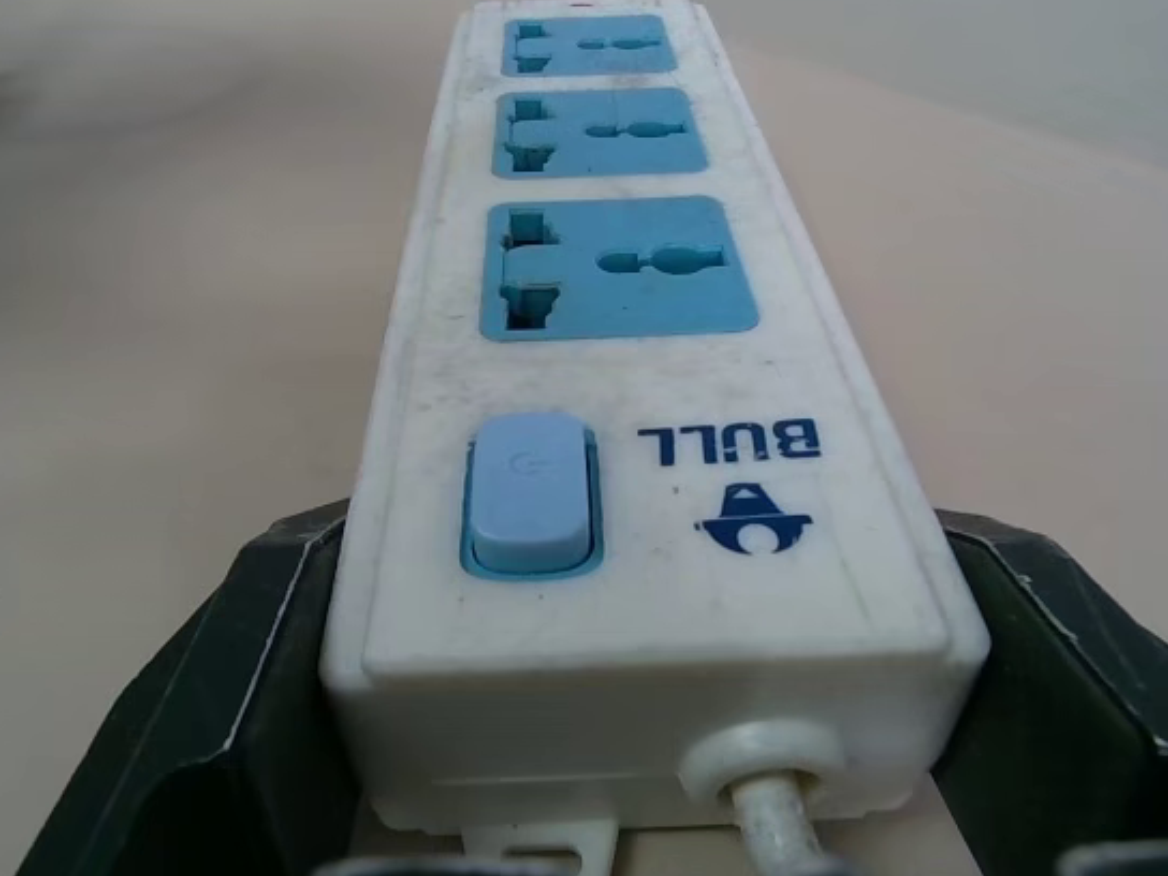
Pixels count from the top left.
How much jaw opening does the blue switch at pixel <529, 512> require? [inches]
It's about 0.4 in across.

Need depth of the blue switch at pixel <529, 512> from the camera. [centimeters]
The depth is 7.1 cm.

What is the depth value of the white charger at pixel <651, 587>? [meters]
Estimated at 0.070 m.

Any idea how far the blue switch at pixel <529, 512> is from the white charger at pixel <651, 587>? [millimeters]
Approximately 12 mm.

